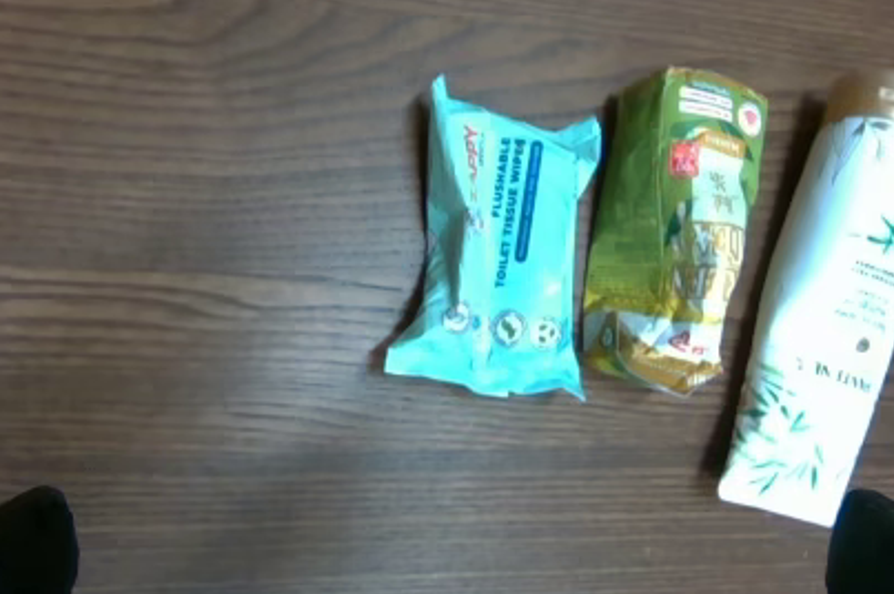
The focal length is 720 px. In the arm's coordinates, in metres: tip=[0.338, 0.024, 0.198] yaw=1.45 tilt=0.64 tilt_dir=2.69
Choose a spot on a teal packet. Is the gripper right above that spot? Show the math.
Teal packet: pixel (489, 340)
Going straight down, the gripper lands at: (314, 428)
Gap right in the image ≈ 0.064 m
Gap up in the image ≈ 0.036 m
Image right, in the arm's axes = (cos(yaw), sin(yaw)) = (cos(1.45), sin(1.45)) = (0.121, 0.993)
Image up, in the arm's axes = (-sin(yaw), cos(yaw)) = (-0.993, 0.121)
Move = gap right * image right + gap up * image up = 0.064 * (0.121, 0.993) + 0.036 * (-0.993, 0.121) = (-0.028, 0.068) m
Goal = tip + move = (0.338, 0.024) + (-0.028, 0.068) = (0.310, 0.092) m
Length of the move = sqrt((-0.028)^2 + 0.068^2) = 0.074 m
Lined up (within 0.02 m)? 0.074 >= 0.02, so no
